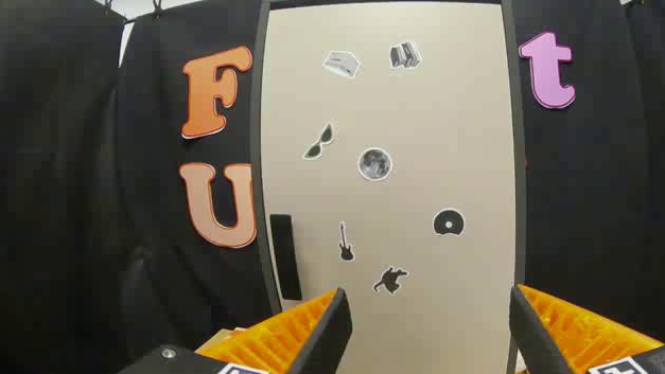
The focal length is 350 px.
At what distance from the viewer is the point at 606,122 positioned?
35.03 inches

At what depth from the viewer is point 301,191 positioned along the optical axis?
1.568 ft

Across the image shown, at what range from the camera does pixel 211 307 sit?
1.13 metres

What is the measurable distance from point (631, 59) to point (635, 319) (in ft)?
3.75

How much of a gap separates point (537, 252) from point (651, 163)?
1.827 ft

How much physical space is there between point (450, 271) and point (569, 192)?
0.81 metres

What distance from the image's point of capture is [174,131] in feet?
3.72

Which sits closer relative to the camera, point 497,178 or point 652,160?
point 497,178

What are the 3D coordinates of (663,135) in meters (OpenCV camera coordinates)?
(1.061, -0.168, 0.740)

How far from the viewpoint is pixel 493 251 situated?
0.44 metres

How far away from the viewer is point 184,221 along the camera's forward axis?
3.728 feet

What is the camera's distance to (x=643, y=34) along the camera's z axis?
2.436 feet

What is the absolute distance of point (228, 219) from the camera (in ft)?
3.57

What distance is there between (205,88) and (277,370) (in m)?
1.18

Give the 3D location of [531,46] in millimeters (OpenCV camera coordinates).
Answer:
(662, -557, 954)

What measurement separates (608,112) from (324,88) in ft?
3.40

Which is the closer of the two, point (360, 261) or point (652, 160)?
point (360, 261)

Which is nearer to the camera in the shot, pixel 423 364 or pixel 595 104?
pixel 423 364

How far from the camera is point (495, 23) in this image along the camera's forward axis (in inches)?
16.14

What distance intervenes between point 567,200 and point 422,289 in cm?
83.2

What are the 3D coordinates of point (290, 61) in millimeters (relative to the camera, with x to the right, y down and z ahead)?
(-69, -199, 468)
